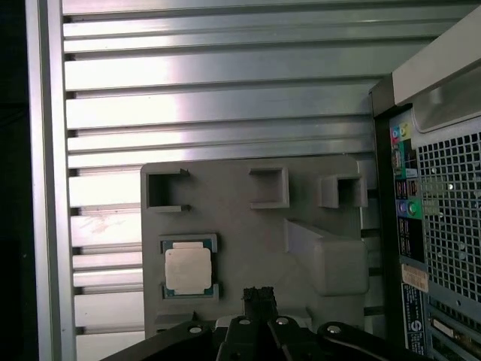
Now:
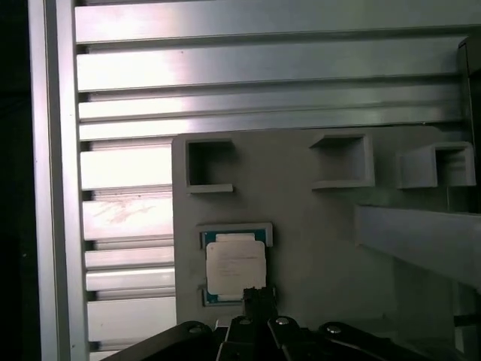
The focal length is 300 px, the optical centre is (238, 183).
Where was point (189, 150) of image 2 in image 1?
[149, 180]
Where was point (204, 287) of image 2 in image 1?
[164, 284]
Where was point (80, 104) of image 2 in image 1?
[68, 139]
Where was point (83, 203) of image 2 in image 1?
[71, 218]
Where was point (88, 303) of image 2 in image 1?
[75, 296]
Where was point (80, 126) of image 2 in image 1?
[69, 156]
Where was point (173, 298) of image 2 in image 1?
[141, 292]
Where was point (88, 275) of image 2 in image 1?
[75, 274]
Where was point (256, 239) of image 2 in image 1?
[204, 247]
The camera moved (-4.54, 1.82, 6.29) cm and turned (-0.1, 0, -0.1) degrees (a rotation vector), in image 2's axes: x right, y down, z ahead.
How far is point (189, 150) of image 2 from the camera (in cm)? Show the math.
In image 1: (149, 180)
Lens distortion: small
With the camera's turn undone = (149, 180) rotated by (0.1, 0, 0.1) degrees = (149, 179)
Parallax in x = 149 - 189 = -40 px
Pixels from centre = 149 - 238 = -89 px
Depth = (focal length × move right - pixels from centre × move ahead) / parallax = (300 × (-4.54) - (-89) × 6.29) / (-40) = (-1362 - (-559.81)) / (-40) = -802.19 / (-40) = 20.1 cm
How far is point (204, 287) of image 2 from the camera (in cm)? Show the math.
In image 1: (164, 284)
Lens distortion: small
With the camera's turn undone = (164, 284) rotated by (0.1, 0, 0.1) degrees = (164, 283)
Parallax in x = 164 - 204 = -40 px
Pixels from centre = 164 - 238 = -74 px
Depth = (focal length × move right - pixels from centre × move ahead) / parallax = (300 × (-4.54) - (-74) × 6.29) / (-40) = (-1362 - (-465.46)) / (-40) = -896.54 / (-40) = 22.4 cm
